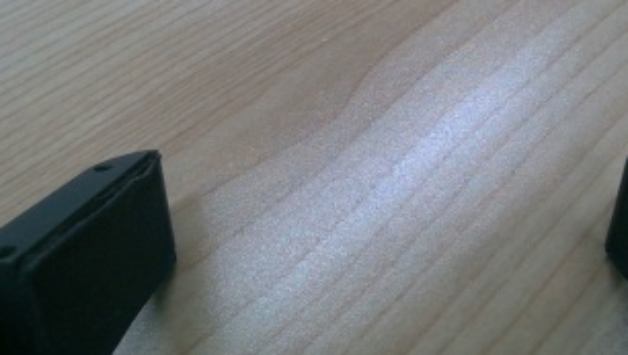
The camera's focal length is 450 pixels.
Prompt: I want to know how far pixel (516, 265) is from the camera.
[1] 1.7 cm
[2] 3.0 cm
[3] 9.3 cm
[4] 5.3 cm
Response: [3]

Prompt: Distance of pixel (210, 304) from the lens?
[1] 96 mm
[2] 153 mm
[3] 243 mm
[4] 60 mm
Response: [1]

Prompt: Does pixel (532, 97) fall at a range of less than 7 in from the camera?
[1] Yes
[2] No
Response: [1]

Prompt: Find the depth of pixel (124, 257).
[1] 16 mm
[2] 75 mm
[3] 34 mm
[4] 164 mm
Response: [2]

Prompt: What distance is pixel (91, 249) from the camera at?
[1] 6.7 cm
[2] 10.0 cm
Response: [1]

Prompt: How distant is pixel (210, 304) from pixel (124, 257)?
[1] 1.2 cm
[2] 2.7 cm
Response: [2]

